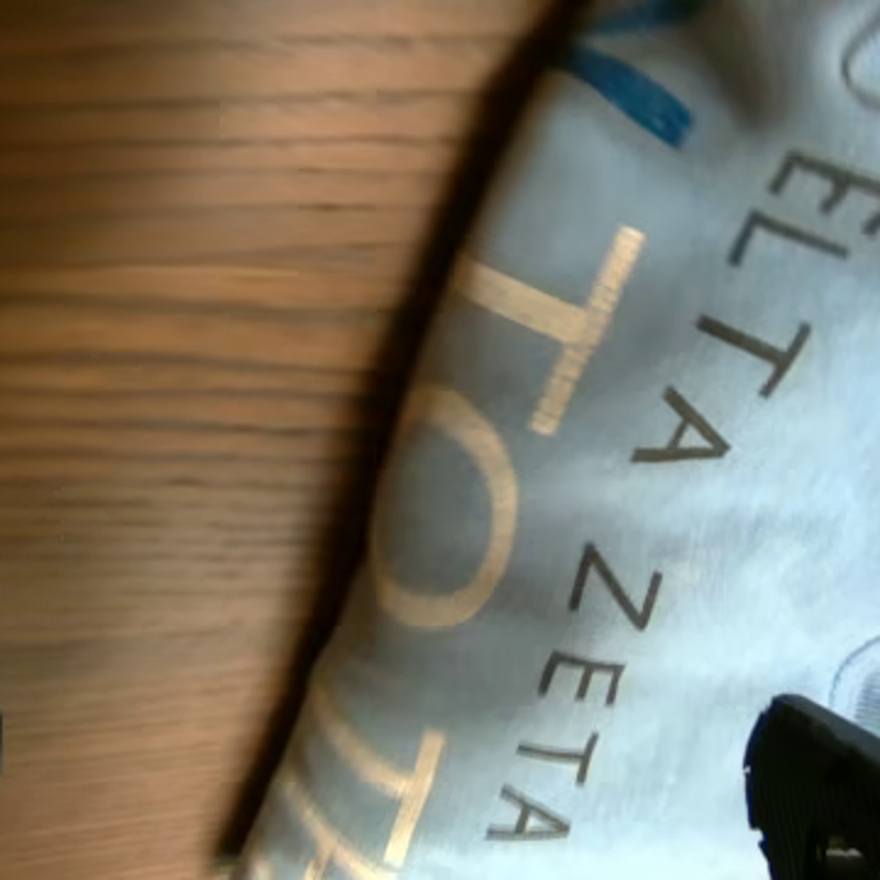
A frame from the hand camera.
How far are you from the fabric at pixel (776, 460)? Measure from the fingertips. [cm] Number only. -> 7.1
